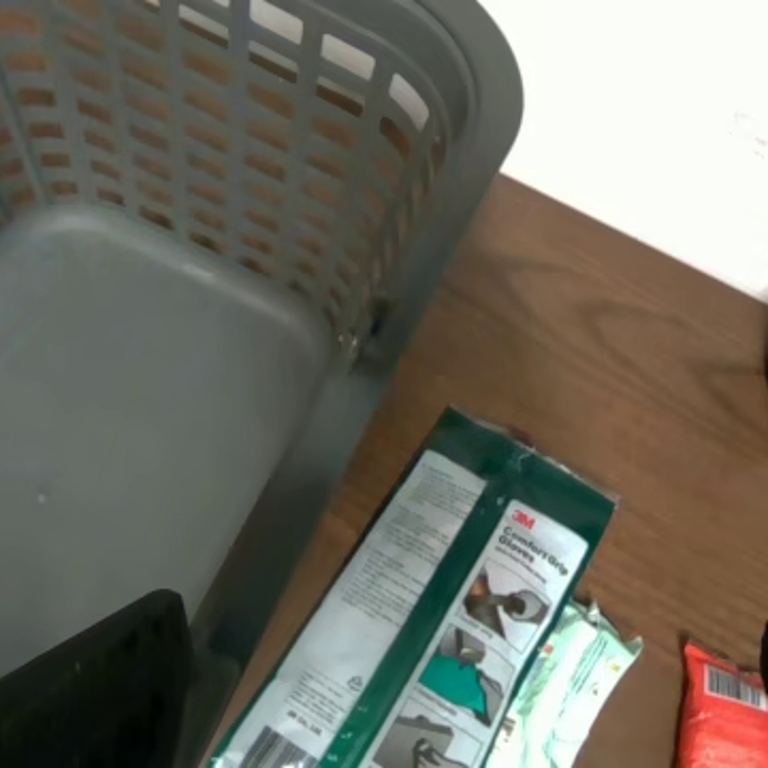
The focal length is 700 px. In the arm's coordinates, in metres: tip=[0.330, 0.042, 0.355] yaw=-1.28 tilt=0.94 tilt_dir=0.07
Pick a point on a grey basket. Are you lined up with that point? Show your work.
Grey basket: pixel (105, 254)
Where the gripper would land if lowered vertically: (288, 697)
Error right in the picture: about -0.151 m
Error up in the picture: about 0.259 m
Picture right, in the arm's axes = (cos(yaw), sin(yaw)) = (cos(-1.28), sin(-1.28)) = (0.287, -0.958)
Picture up, in the arm's axes = (-sin(yaw), cos(yaw)) = (0.958, 0.287)
Move = error right * picture right + error up * picture up = -0.151 * (0.287, -0.958) + 0.259 * (0.958, 0.287) = (0.205, 0.219) m
Goal = tip + move = (0.330, 0.042) + (0.205, 0.219) = (0.535, 0.261) m
Distance to move = sqrt(0.205^2 + 0.219^2) = 0.300 m
Lined up (within 0.02 m)? 0.300 >= 0.02, so no
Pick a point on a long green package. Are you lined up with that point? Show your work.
Long green package: pixel (436, 609)
Where the gripper would land if lowered vertically: (288, 697)
Error right in the picture: about 0.081 m
Error up in the picture: about 0.052 m
Picture right, in the arm's axes = (cos(yaw), sin(yaw)) = (cos(-1.28), sin(-1.28)) = (0.287, -0.958)
Picture up, in the arm's axes = (-sin(yaw), cos(yaw)) = (0.958, 0.287)
Move = error right * picture right + error up * picture up = 0.081 * (0.287, -0.958) + 0.052 * (0.958, 0.287) = (0.073, -0.063) m
Goal = tip + move = (0.330, 0.042) + (0.073, -0.063) = (0.403, -0.021) m
Distance to move = sqrt(0.073^2 + (-0.063)^2) = 0.096 m
Lined up (within 0.02 m)? 0.096 >= 0.02, so no
